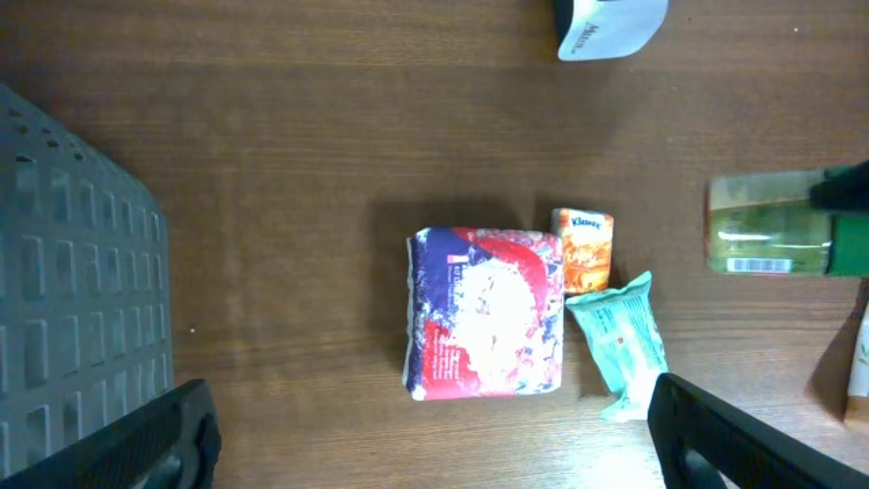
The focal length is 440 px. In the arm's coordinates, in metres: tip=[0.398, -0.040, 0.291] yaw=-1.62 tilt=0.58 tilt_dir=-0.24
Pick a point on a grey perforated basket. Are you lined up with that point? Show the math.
Grey perforated basket: pixel (86, 341)
Where the gripper would land: (392, 319)
Offset right in the image ≈ -0.168 m
Offset up in the image ≈ -0.004 m
Image right, in the arm's axes = (cos(yaw), sin(yaw)) = (cos(-1.62), sin(-1.62)) = (-0.049, -0.999)
Image up, in the arm's axes = (-sin(yaw), cos(yaw)) = (0.999, -0.049)
Move = offset right * image right + offset up * image up = -0.168 * (-0.049, -0.999) + (-0.004) * (0.999, -0.049) = (0.004, 0.168) m
Target = tip + move = (0.398, -0.040) + (0.004, 0.168) = (0.402, 0.128) m
Length of the move = sqrt(0.004^2 + 0.168^2) = 0.168 m
Lined up (within 0.02 m)? 0.168 >= 0.02, so no
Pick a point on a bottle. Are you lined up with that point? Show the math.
Bottle: pixel (774, 232)
Where the gripper would land: (392, 319)
Offset right in the image ≈ 0.209 m
Offset up in the image ≈ 0.058 m
Image right, in the arm's axes = (cos(yaw), sin(yaw)) = (cos(-1.62), sin(-1.62)) = (-0.049, -0.999)
Image up, in the arm's axes = (-sin(yaw), cos(yaw)) = (0.999, -0.049)
Move = offset right * image right + offset up * image up = 0.209 * (-0.049, -0.999) + 0.058 * (0.999, -0.049) = (0.048, -0.212) m
Target = tip + move = (0.398, -0.040) + (0.048, -0.212) = (0.446, -0.252) m
Length of the move = sqrt(0.048^2 + (-0.212)^2) = 0.217 m
Lined up (within 0.02 m)? 0.217 >= 0.02, so no
